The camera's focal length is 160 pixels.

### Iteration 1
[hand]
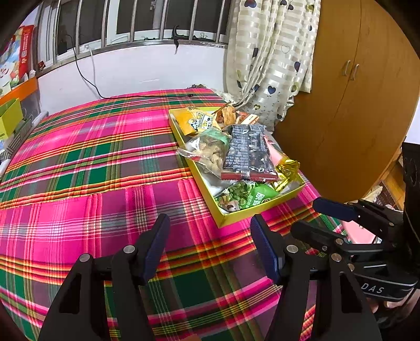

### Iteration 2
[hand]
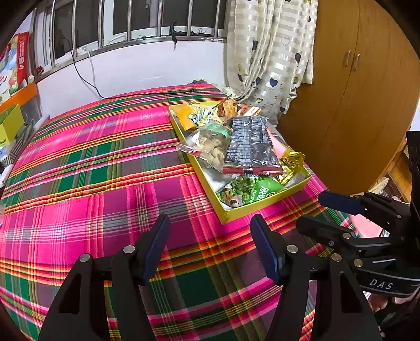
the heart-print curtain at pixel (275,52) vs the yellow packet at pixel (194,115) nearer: The yellow packet
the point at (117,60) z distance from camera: 50.9 centimeters
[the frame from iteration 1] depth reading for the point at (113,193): 20.7 centimeters
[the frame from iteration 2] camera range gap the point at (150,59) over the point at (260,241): 47.7 centimeters
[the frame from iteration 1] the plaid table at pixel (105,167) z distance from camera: 23.9 centimeters
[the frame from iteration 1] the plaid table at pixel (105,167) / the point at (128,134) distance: 10.8 centimeters
